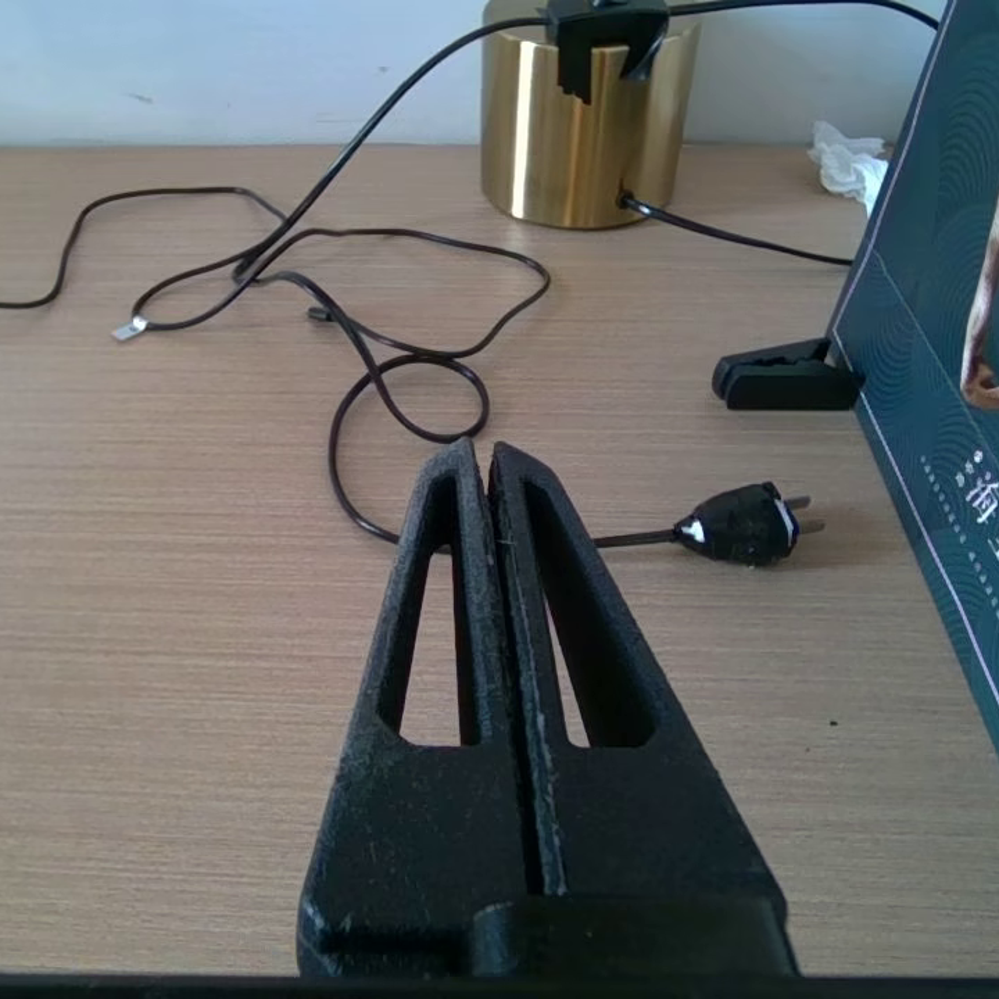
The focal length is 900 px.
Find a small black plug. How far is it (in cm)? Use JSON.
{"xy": [741, 529], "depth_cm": 34.1}
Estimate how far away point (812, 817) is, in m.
0.286
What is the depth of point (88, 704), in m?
0.315
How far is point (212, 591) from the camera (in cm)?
34.8
